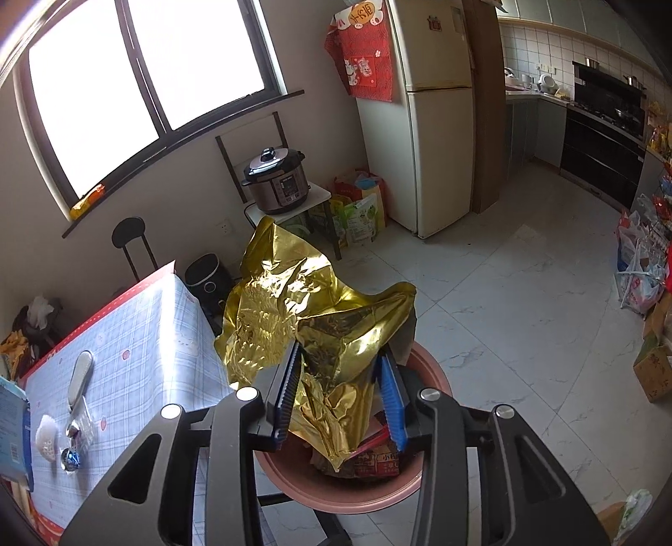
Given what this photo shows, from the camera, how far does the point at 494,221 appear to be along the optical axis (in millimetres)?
1459

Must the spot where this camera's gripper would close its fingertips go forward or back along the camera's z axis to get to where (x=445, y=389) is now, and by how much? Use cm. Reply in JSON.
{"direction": "forward", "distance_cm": 14.4}

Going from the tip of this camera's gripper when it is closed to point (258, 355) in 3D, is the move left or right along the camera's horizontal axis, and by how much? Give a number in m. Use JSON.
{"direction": "left", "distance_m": 0.045}

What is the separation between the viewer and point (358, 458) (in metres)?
0.359

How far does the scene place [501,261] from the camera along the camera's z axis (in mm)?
1233

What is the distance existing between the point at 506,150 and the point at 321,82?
58.64 inches

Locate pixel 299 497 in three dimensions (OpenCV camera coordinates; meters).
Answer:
(-0.040, 0.245, 0.213)

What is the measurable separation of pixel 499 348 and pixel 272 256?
3.674 ft

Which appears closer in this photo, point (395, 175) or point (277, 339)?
point (277, 339)

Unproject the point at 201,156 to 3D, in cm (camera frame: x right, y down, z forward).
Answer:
(-69.0, -64.1, 110.6)

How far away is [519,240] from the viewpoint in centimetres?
129.9

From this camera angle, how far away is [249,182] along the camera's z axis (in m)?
1.053

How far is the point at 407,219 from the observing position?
4.792 ft

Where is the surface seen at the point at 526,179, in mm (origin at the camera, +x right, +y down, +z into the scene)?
(1724, -896, 1729)

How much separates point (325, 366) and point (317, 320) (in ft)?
0.072

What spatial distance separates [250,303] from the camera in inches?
5.75

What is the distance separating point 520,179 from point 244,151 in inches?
87.04

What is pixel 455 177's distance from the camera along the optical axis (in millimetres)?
1261

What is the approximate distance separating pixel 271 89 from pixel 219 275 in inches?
44.52

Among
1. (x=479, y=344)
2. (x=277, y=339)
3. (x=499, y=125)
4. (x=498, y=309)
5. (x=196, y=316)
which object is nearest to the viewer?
(x=277, y=339)

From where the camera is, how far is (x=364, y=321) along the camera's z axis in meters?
0.114

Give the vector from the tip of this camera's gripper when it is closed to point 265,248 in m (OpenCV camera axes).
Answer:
(-0.044, -0.055, 0.025)

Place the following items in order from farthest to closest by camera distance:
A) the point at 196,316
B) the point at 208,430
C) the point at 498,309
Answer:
the point at 498,309 → the point at 196,316 → the point at 208,430

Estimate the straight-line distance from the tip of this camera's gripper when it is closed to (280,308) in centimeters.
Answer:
3.6

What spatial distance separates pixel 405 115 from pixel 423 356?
1.095 meters

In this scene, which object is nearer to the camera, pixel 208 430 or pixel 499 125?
pixel 208 430
